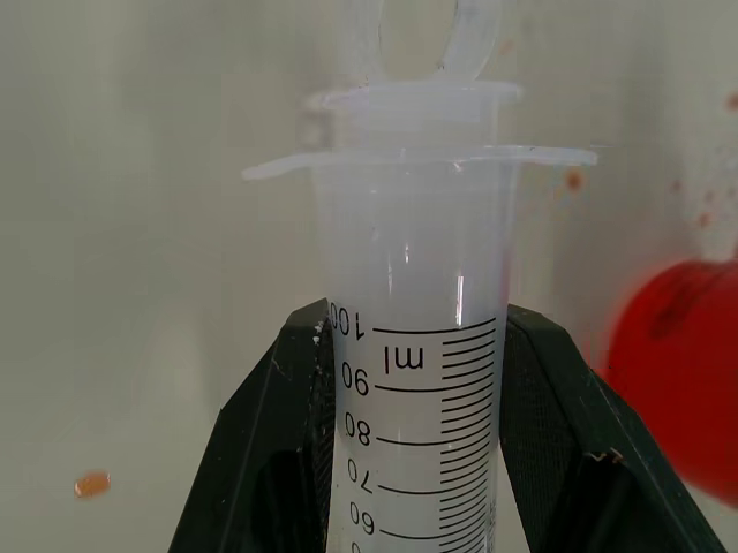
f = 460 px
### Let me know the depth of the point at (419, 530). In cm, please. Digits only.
8.9

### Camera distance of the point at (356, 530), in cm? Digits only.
9.4

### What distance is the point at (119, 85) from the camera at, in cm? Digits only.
10.3

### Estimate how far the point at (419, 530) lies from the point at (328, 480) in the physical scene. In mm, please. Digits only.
26

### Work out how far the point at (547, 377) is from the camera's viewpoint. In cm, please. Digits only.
7.0

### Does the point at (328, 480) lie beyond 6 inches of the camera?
No

